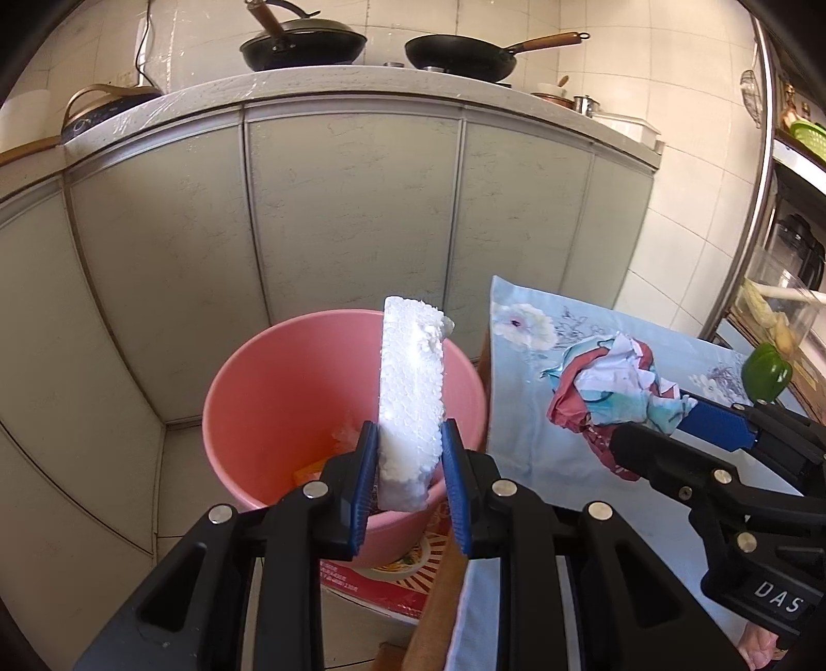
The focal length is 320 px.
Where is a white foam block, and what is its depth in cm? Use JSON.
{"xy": [411, 409], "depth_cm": 12.8}
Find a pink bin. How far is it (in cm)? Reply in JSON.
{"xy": [302, 383], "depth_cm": 33.4}
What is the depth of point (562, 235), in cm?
74.8
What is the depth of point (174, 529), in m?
0.480
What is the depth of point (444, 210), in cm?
60.4
